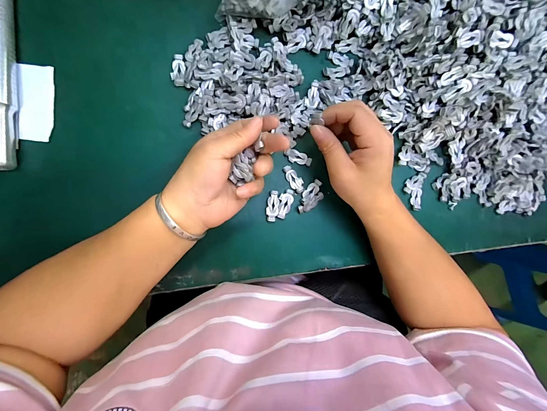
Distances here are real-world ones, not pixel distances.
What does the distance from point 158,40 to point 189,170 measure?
0.167 metres

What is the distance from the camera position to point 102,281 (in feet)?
0.711

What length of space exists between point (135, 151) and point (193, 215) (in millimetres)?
114

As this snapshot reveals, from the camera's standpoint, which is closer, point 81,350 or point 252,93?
point 81,350

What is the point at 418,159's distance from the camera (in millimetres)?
331

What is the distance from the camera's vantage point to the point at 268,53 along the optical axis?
0.297 metres

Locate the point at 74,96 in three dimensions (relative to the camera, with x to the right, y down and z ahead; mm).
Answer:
(-208, -113, 273)

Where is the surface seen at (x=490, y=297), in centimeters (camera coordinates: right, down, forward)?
(89.7, 37.9, 108.5)

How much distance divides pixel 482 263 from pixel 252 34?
1.227 m

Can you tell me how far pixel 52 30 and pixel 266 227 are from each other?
0.989 feet

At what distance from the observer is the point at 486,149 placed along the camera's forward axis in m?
0.333

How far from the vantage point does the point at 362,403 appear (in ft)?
0.615

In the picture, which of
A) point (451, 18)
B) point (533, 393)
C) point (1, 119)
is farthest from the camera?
point (451, 18)

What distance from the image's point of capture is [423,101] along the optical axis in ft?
1.026

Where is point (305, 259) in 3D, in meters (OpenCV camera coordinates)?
(0.038, 0.064, 0.313)

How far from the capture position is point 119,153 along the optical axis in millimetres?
282

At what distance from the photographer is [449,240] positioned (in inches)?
13.62

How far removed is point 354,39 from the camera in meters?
0.319

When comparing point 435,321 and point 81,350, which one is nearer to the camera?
point 81,350

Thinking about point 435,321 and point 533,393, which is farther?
point 435,321

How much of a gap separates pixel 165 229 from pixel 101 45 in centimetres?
21.4

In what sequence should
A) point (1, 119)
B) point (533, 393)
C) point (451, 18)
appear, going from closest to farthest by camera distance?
1. point (533, 393)
2. point (1, 119)
3. point (451, 18)

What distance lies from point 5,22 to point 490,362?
540 millimetres
